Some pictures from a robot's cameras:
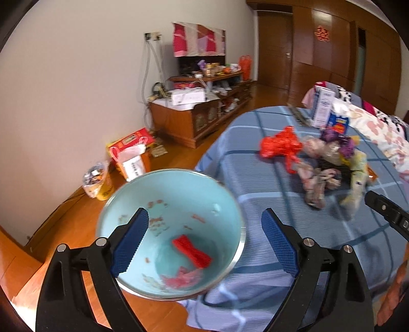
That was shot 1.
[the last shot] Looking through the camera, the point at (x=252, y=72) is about 3.276 meters away.
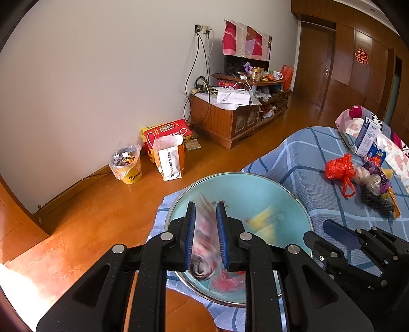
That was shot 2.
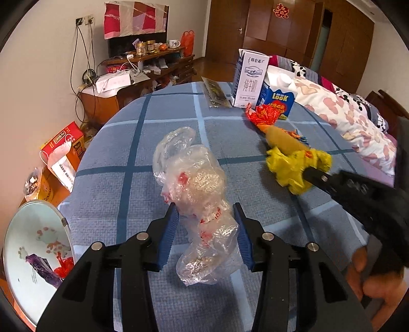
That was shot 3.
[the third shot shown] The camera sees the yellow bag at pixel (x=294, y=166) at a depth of 0.170 meters.
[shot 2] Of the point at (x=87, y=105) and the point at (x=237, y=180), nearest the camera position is the point at (x=237, y=180).
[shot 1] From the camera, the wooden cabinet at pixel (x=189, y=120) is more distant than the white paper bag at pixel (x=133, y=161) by 0.272 meters.
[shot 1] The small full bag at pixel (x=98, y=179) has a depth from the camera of 0.875 meters.
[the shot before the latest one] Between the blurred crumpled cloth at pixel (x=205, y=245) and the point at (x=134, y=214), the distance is 0.881 meters.
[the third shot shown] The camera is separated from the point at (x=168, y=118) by 0.267 meters.
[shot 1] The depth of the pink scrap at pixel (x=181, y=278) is 0.255 meters.
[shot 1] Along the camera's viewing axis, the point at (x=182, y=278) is 0.255 meters out.
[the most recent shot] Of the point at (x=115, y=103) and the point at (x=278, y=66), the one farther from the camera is the point at (x=278, y=66).
